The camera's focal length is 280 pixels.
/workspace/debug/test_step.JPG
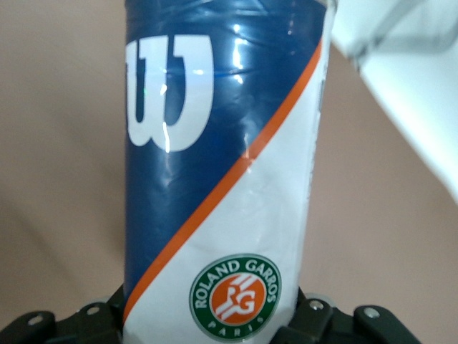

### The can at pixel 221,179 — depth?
8.3 centimetres.

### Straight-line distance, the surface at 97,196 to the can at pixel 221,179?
26.0 centimetres.

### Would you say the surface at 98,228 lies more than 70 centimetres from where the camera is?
No.

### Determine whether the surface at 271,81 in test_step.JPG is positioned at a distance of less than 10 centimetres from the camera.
Yes.

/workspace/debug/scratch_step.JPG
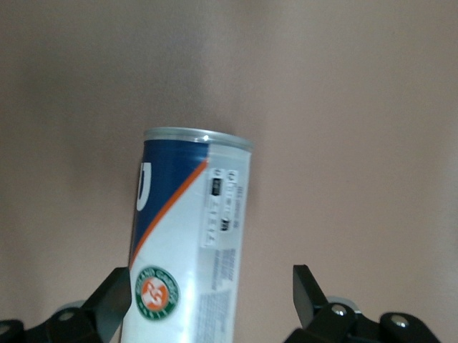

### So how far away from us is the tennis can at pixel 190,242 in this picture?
15.7 centimetres.

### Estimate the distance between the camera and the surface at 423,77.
29.5 centimetres.

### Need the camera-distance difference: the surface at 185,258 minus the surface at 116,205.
-6.0 centimetres.

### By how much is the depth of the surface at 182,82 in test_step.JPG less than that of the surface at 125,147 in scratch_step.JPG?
14.1 centimetres.

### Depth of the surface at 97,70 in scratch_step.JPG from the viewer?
21.8 centimetres.

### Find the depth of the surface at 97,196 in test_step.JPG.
30.0 centimetres.

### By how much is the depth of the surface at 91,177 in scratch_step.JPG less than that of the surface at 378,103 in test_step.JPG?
12.3 centimetres.

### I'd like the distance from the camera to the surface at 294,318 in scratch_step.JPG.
24.7 centimetres.

